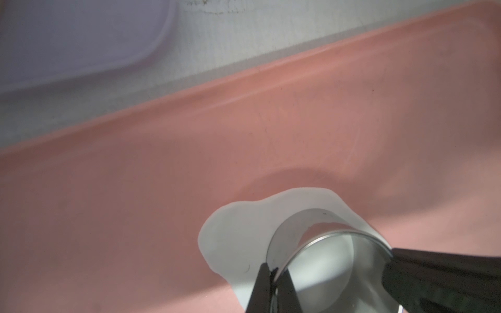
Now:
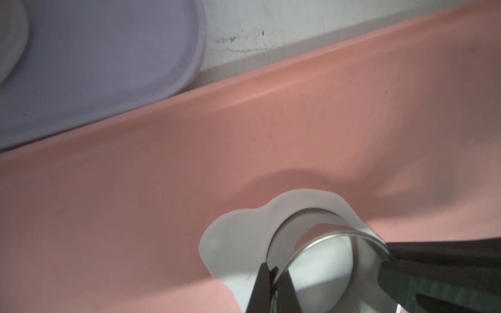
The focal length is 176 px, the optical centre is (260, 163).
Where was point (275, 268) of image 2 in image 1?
on the gripper
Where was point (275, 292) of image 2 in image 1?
on the gripper
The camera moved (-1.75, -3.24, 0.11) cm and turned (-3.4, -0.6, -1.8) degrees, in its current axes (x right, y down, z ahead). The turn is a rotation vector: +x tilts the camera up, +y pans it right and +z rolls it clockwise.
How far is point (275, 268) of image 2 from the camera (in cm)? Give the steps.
Match in image 1: it moves with the camera, so can't triangulate
Depth by eye ≈ 8.8 cm
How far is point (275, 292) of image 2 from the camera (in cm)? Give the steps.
Match in image 1: it moves with the camera, so can't triangulate
Depth by eye ≈ 7.8 cm
